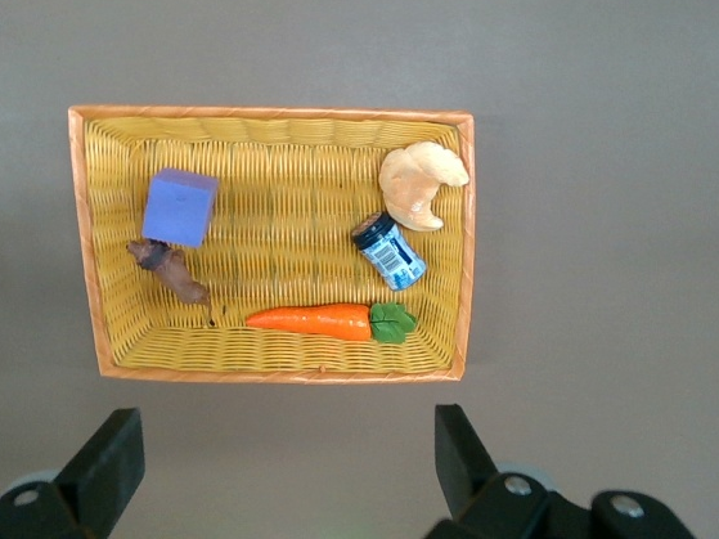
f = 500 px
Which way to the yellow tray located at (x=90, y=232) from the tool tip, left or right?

left

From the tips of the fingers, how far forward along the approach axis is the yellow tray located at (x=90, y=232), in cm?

33.9

